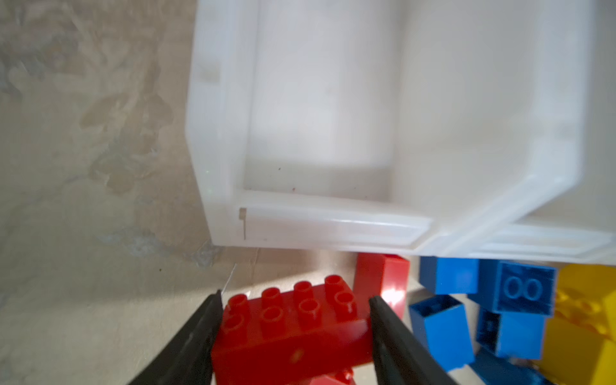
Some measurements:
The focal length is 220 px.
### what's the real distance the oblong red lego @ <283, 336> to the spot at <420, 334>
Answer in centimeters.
12.5

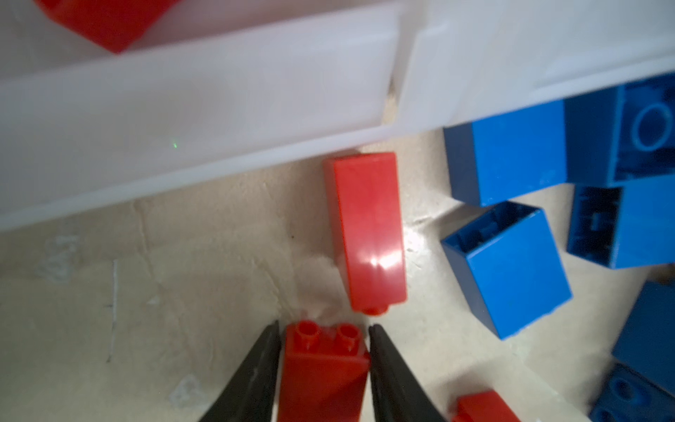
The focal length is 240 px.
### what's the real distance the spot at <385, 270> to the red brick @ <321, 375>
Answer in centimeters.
4.7

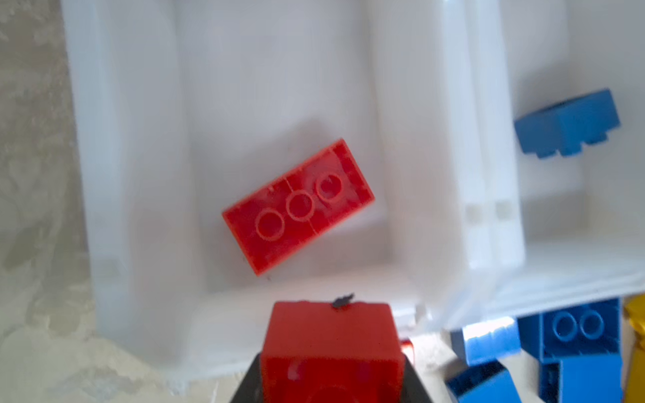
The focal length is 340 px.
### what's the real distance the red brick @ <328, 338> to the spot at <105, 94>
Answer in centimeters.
8.8

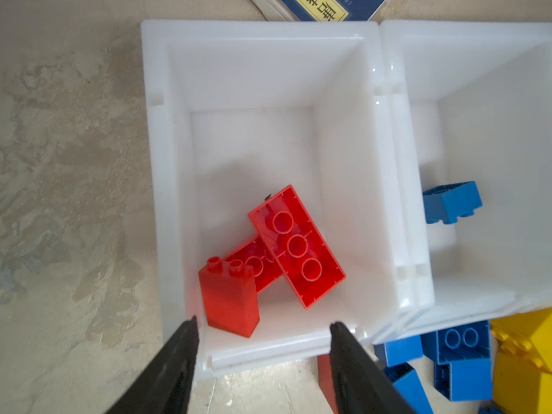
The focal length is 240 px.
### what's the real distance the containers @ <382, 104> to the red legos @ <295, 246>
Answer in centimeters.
8.9

